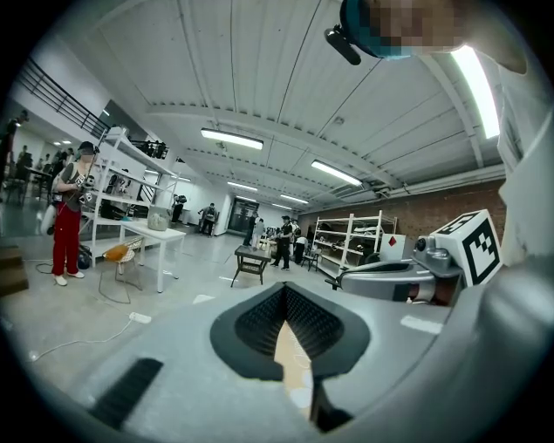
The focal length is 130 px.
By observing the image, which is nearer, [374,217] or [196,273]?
[196,273]

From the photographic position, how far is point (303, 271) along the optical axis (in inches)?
151.95

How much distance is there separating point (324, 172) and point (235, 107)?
2581mm

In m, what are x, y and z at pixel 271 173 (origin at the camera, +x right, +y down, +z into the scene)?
(-0.161, -1.470, 3.845)

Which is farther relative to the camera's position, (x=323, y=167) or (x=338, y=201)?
(x=338, y=201)

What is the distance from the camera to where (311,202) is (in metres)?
5.245

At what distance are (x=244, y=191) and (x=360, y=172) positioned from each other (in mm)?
4125

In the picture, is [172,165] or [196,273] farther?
[172,165]

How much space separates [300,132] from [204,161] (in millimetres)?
3637

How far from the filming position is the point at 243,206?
5.262 meters

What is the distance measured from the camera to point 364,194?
325.0 cm

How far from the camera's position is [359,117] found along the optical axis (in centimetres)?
136.4

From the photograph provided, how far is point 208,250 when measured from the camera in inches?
142.90

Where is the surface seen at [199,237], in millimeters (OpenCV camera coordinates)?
(-3054, 641, 4752)

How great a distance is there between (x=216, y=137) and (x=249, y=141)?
628mm

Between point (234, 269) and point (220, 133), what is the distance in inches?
108.65

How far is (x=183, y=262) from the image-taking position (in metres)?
2.377

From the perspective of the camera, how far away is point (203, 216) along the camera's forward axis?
5150 millimetres

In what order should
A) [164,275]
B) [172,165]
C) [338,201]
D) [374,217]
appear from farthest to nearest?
[338,201]
[172,165]
[374,217]
[164,275]

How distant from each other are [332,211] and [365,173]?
264.0 cm

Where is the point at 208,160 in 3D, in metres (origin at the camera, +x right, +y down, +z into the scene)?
(-2.104, -1.870, 3.540)

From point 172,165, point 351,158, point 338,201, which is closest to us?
point 351,158

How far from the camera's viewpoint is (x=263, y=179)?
474.9 centimetres
